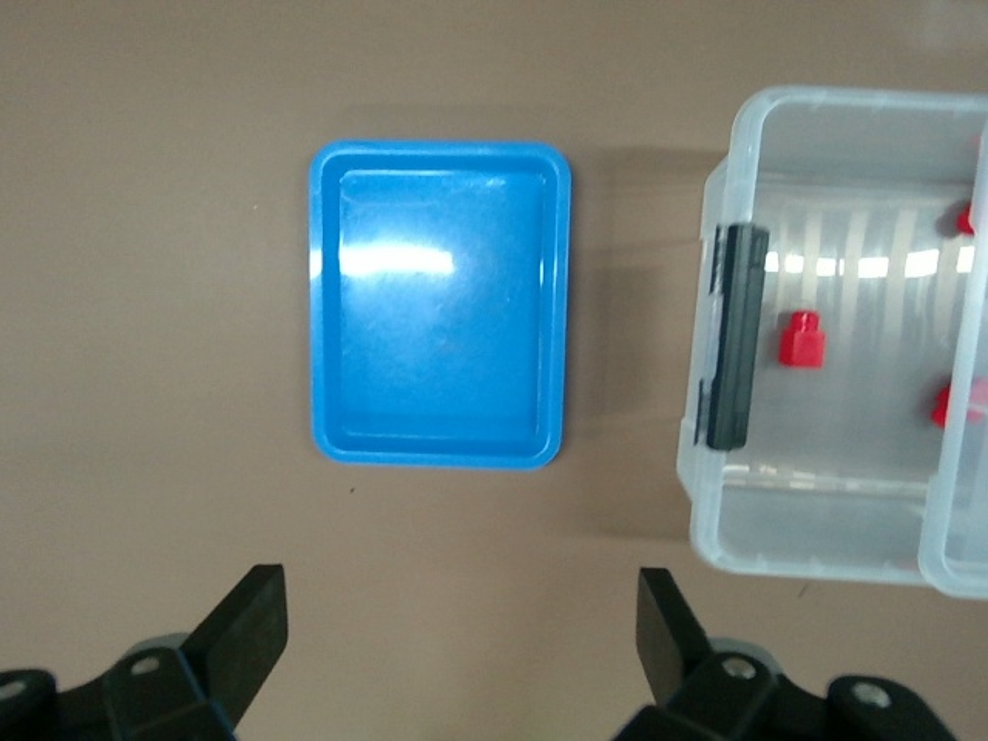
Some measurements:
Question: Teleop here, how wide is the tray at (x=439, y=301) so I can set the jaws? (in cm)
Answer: 26.3

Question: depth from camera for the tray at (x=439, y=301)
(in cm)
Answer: 63.7

